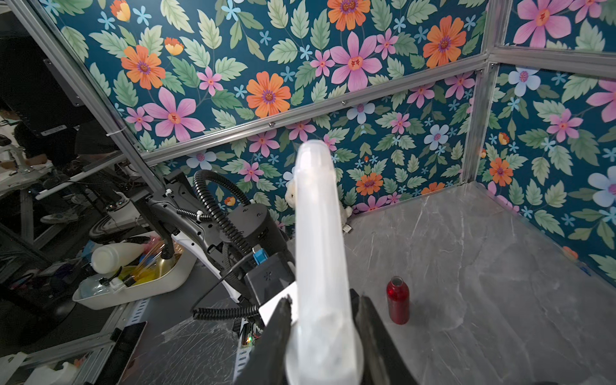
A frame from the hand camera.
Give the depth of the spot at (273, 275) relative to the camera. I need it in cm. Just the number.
16.4
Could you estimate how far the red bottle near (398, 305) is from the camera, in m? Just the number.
0.457
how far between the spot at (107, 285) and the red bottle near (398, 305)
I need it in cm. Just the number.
84.8
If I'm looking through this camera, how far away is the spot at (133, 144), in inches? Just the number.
23.2
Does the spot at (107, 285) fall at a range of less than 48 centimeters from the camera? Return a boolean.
false
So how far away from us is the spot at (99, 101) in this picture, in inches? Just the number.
20.3
